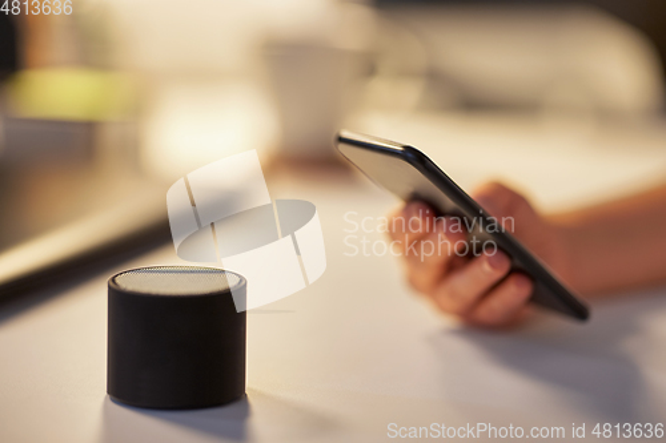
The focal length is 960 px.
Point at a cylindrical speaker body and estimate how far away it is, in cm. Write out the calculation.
Pixel: (175, 337)
Edge pixels: (168, 266), (181, 407)
Size in pixels = √((181 - 168)² + (407 - 266)²) = 142 px
Real size ≈ 5.8 cm
Depth = focal length · real size / size in pixels = 960 · 5.8 / 142 = 39.2 cm
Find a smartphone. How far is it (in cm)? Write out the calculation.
Pixel: (452, 202)
Edge pixels: (342, 131), (588, 311)
Size in pixels = √((588 - 342)² + (311 - 131)²) = 305 px
Real size ≈ 15.0 cm
Depth = focal length · real size / size in pixels = 960 · 15.0 / 305 = 47.2 cm
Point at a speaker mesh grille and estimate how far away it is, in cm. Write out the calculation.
Pixel: (176, 280)
Edge pixels: (113, 280), (240, 280)
Size in pixels = 240 - 113 = 127 px
Real size ≈ 5.3 cm
Depth = focal length · real size / size in pixels = 960 · 5.3 / 127 = 40.1 cm
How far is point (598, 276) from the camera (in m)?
0.642
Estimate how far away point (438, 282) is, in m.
0.568
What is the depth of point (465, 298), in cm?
53.9
